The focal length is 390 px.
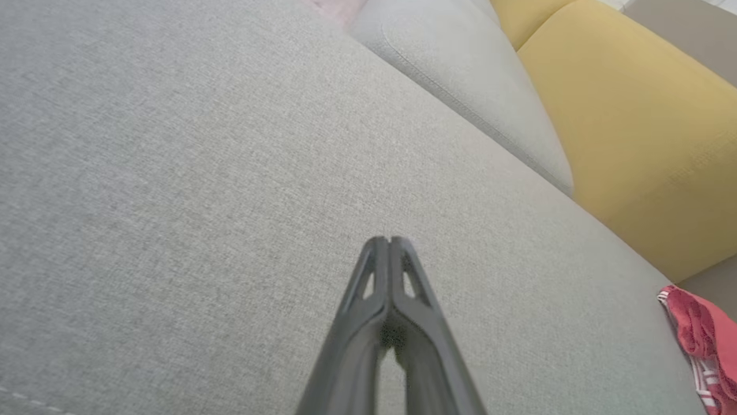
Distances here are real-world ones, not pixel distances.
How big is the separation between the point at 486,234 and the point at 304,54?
22.9cm

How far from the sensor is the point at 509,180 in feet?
1.440

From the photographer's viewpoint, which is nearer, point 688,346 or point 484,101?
point 688,346

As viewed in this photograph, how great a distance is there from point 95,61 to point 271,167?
0.372 feet

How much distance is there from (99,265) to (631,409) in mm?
393

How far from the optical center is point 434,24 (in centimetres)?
82.6

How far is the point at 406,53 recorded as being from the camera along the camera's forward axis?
0.670 meters

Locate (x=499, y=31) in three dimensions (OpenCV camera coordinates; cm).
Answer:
(47.7, -64.6, 138.9)

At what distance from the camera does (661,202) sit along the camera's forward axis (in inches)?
28.21

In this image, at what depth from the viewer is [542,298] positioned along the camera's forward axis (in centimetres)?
32.1

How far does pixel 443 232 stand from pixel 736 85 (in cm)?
122.7

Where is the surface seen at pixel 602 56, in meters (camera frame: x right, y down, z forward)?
(0.666, -0.432, 1.062)

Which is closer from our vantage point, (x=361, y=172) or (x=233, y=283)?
(x=233, y=283)

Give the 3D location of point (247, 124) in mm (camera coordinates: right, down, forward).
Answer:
(-77, -53, 251)

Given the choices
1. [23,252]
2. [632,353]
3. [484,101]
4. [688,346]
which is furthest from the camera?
[484,101]

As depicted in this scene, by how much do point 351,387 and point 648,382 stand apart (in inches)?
16.34

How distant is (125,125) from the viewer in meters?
0.204

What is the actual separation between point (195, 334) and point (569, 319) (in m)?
0.298

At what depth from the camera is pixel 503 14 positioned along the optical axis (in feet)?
6.358

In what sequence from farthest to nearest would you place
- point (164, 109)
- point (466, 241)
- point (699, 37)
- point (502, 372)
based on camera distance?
point (699, 37), point (466, 241), point (502, 372), point (164, 109)

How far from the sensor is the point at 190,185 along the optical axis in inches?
8.01

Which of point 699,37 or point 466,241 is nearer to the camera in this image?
point 466,241

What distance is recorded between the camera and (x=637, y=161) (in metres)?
0.757
